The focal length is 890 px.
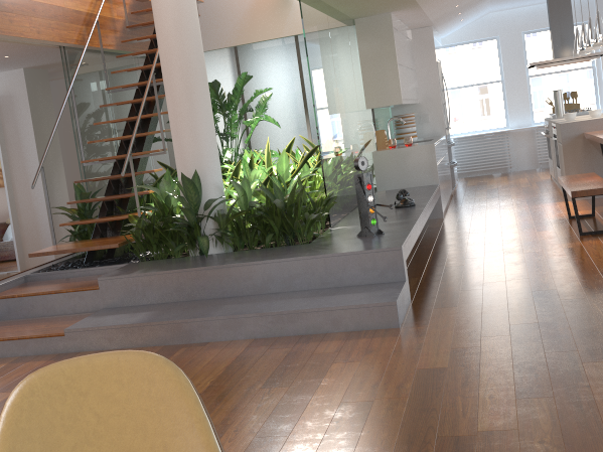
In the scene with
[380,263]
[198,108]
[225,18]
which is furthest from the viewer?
[225,18]

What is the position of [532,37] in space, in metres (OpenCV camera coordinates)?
(3.61, -2.96, 14.45)

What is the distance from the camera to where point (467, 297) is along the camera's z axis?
5.67 m

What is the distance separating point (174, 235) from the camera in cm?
646

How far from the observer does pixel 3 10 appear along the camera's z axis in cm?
700

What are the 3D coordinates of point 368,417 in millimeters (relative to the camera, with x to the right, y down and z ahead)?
(269, 772, 3641)

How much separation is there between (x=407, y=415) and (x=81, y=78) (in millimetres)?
5957

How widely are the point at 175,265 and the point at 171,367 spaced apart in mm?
4200

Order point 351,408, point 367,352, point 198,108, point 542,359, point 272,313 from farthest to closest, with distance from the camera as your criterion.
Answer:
1. point 198,108
2. point 272,313
3. point 367,352
4. point 542,359
5. point 351,408

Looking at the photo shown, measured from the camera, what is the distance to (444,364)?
4.25m

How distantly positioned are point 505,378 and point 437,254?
358cm

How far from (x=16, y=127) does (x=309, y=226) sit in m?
5.26

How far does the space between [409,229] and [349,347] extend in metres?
1.83

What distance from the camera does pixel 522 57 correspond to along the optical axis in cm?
1438

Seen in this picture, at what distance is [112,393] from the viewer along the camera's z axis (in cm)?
202

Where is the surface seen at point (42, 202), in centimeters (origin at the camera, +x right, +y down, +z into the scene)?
(-305, -27, 1031)

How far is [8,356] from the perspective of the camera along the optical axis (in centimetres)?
564

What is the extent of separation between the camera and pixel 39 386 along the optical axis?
199 cm

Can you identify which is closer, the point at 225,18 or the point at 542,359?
the point at 542,359

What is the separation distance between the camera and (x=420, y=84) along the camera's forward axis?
40.0ft

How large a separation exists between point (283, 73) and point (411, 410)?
7.50m

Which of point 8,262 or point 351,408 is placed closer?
point 351,408

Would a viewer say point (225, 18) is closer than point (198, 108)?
No
